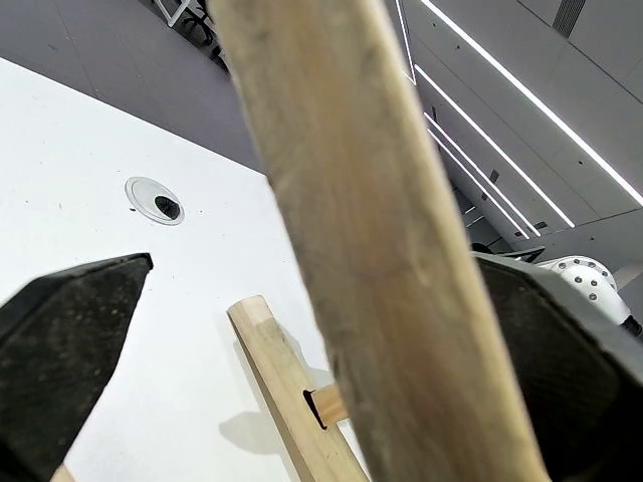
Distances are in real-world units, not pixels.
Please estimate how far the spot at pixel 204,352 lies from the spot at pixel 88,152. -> about 22.0cm
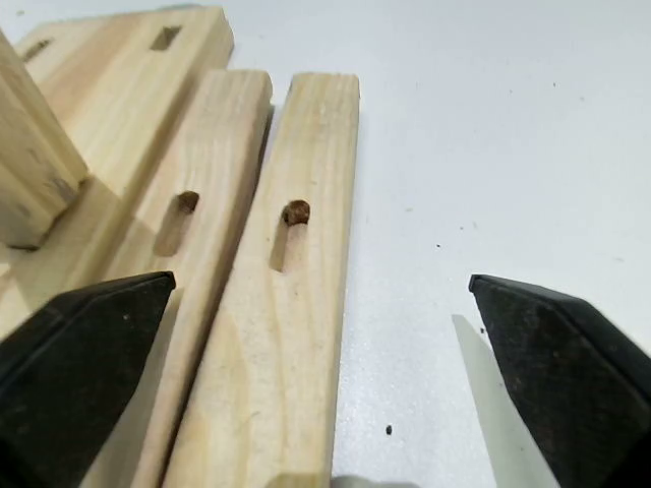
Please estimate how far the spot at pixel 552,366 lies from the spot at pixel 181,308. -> about 9.8cm
